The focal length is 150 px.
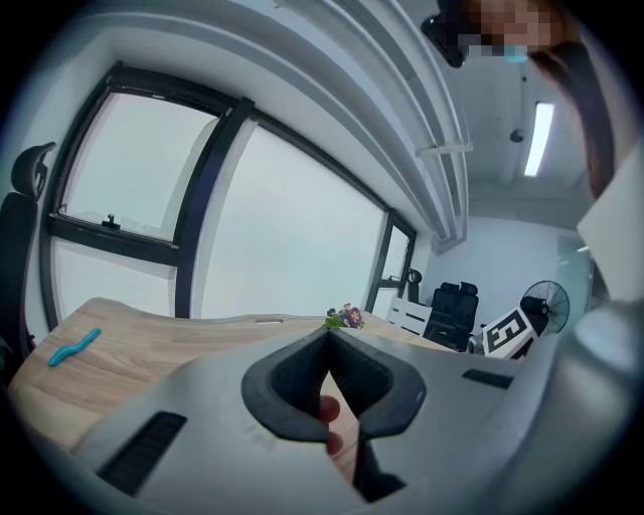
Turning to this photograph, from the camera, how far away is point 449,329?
3.461 ft

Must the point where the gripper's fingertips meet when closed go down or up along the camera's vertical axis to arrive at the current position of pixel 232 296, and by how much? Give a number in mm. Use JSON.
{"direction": "down", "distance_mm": 189}

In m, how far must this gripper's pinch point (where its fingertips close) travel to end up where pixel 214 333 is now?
0.478

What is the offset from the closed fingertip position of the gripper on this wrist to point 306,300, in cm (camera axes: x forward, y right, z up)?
(105.0, -15.6, -29.9)

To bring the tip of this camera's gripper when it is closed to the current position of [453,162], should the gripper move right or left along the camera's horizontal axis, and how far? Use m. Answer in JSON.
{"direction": "right", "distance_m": 0.991}

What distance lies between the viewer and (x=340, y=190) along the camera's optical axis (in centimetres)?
120.2

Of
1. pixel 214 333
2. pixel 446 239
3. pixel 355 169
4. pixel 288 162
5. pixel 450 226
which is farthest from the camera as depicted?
pixel 446 239

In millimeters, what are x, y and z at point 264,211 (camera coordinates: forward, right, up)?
(852, -365, 264)

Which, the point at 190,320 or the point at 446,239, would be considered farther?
the point at 446,239

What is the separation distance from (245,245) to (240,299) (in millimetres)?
328

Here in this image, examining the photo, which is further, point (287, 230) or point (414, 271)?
point (414, 271)

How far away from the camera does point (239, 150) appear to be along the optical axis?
67.8 cm

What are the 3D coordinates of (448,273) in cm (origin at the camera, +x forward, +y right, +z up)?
(247.0, 239.6, -34.1)

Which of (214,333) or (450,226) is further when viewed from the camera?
(450,226)

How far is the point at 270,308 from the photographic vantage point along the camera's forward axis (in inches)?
38.30

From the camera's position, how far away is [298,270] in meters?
1.069

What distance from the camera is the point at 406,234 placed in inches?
80.72

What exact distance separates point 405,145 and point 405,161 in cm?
20.5

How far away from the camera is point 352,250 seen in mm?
1416

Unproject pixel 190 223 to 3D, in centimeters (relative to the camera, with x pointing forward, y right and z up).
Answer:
(53.9, -60.0, 14.3)

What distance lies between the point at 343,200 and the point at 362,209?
0.274m

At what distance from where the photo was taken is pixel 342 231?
1291 millimetres

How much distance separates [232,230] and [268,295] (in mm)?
463

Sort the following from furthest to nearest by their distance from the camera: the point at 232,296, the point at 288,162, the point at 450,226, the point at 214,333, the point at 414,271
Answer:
the point at 450,226, the point at 414,271, the point at 288,162, the point at 232,296, the point at 214,333

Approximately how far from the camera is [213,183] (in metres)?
0.569

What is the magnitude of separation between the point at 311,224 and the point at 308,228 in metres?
0.039

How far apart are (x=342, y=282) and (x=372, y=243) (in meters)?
0.562
